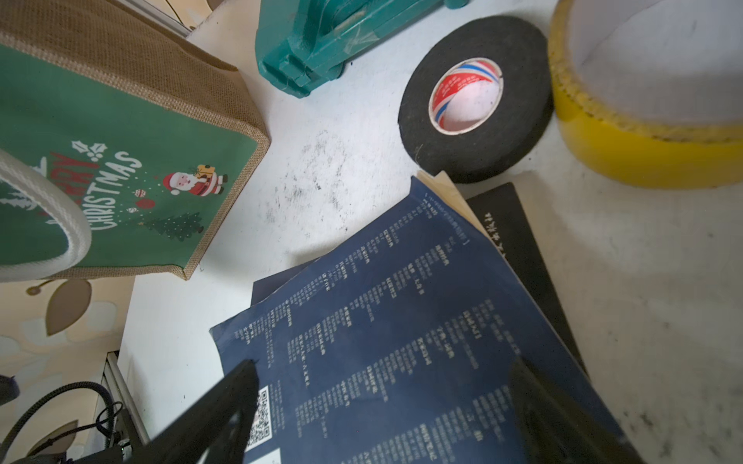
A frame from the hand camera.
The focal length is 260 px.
direction to move the canvas bag at (130, 116) to reach the black tape roll at (478, 153), left or right: right
the canvas bag at (130, 116) is the destination; in depth from the camera, the yellow tape roll at (643, 152) goes farther
Decreasing the gripper's distance from the yellow tape roll at (643, 152) requires a lateral move to the right.
Pushing the black tape roll at (478, 153) to the canvas bag at (130, 116) moves it, in depth from the camera, farther
best vertical move in the frame to get away from the canvas bag at (130, 116): down
